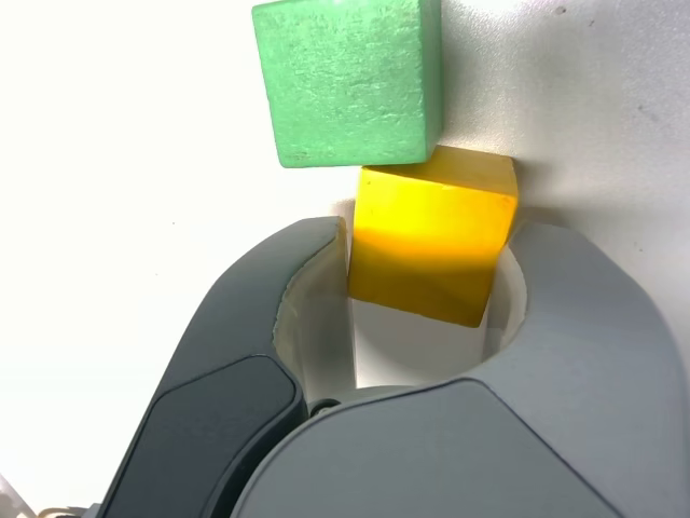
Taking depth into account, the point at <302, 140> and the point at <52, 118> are 6in apart.
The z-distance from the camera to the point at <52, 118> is 7in.
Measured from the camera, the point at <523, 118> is 5in away.
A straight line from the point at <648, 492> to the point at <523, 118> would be 4in long.
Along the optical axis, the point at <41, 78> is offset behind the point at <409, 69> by 3in.
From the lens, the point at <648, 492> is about 2in away.
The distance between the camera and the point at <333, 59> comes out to 4in.
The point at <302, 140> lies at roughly 4in from the camera.
